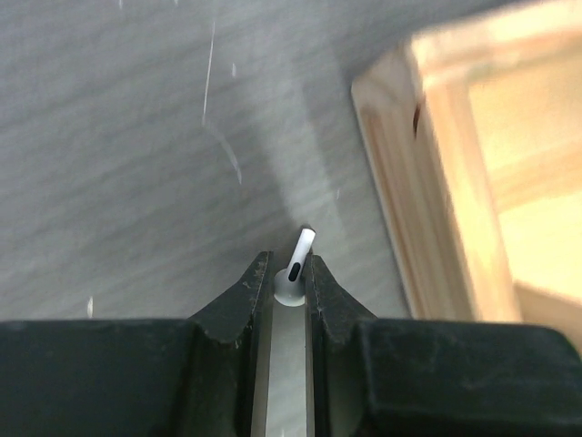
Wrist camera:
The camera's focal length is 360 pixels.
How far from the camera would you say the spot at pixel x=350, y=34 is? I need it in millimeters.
143mm
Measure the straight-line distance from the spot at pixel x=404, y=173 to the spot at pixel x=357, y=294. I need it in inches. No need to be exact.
2in
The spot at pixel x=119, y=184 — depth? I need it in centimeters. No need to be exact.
13cm
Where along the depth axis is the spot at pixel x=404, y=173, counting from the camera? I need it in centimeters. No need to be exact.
12cm
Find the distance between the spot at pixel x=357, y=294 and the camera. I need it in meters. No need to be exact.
0.15m
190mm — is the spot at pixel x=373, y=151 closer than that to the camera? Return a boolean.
true
